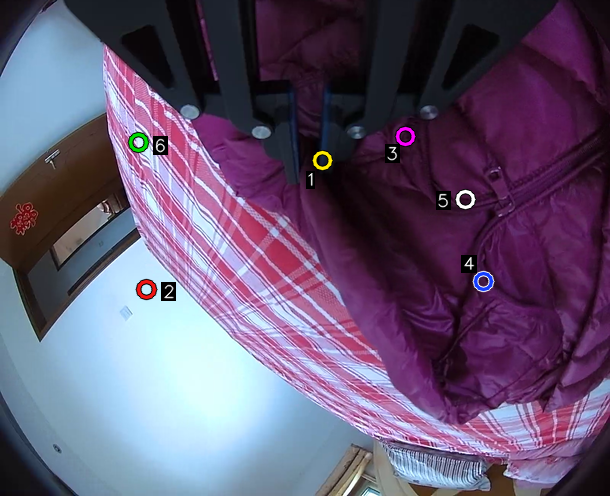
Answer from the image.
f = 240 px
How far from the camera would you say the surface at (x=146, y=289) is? around 147.9 centimeters
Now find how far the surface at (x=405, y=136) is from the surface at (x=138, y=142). around 38.1 centimeters
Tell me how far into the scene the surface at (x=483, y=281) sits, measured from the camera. around 8.8 centimeters
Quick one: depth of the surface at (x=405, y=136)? around 8.6 centimeters
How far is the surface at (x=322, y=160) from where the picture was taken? around 9.5 centimeters
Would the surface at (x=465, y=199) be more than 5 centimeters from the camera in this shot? yep
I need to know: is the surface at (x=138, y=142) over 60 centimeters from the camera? nope
